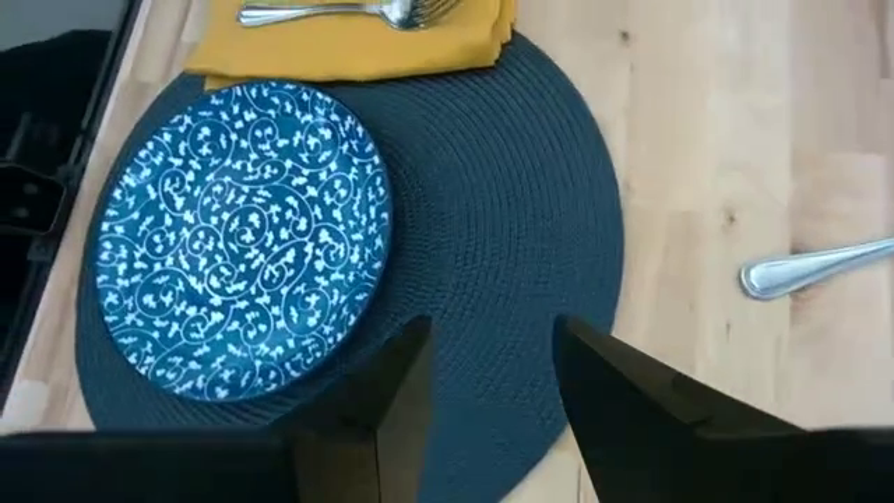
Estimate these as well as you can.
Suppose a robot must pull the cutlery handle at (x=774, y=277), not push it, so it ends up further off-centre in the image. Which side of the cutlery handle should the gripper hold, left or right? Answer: Right
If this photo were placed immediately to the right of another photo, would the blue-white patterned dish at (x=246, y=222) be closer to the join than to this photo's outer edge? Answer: Yes
